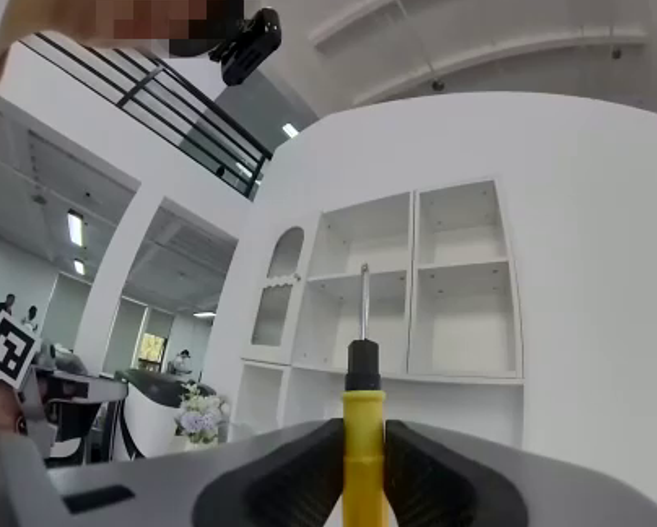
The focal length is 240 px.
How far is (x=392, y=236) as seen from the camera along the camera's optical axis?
3.581ft

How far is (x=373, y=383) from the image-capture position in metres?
0.10

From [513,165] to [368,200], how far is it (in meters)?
0.69

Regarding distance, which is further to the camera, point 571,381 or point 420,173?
point 420,173

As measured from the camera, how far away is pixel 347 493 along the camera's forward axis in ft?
0.27

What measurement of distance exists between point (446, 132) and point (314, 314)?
48.69 inches

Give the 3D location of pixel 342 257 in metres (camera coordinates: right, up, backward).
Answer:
(0.063, 0.027, -1.144)

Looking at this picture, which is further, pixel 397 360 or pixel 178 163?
pixel 178 163

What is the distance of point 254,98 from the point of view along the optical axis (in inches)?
160.77

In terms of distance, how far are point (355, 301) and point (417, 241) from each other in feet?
1.37

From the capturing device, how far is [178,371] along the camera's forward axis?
5.82 meters

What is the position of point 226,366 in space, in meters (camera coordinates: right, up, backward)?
(-0.717, -0.683, -1.558)

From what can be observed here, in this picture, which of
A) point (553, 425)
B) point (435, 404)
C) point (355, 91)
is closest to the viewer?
point (553, 425)

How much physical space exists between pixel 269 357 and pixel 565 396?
98.3 centimetres

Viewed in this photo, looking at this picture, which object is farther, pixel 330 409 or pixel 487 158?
pixel 487 158

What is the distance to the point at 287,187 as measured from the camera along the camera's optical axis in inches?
83.76

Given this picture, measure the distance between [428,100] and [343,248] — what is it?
1332mm

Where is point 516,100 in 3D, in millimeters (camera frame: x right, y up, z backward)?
(1030, 1010, -1075)

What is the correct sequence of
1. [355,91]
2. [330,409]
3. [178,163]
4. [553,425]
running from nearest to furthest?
1. [553,425]
2. [330,409]
3. [178,163]
4. [355,91]

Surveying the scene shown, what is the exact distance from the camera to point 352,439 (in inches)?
3.57

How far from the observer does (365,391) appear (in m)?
0.10

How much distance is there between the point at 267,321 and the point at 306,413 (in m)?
0.38

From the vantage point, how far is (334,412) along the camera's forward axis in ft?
2.93
